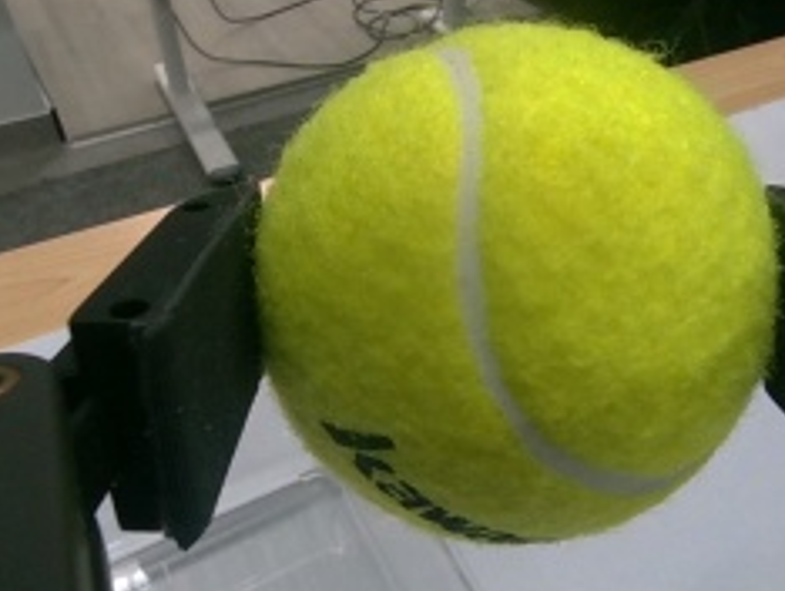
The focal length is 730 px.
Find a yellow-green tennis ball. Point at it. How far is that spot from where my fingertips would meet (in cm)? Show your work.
Where the fingertips would meet: at (495, 267), depth: about 10.8 cm
Yellow-green tennis ball: at (518, 283), depth: about 8.0 cm
Forward = object depth - fingertip depth = 8.0 - 10.8 = -2.8 cm
Right of the fingertips: about 0.1 cm
Down from the fingertips: about 0.3 cm
Straight-line distance = sqrt(forward^2 + right^2 + down^2) = sqrt((-2.8)^2 + 0.1^2 + 0.3^2) = 2.8 cm
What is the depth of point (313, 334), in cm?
9.1
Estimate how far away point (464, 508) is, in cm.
9.2
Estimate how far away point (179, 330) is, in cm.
7.8
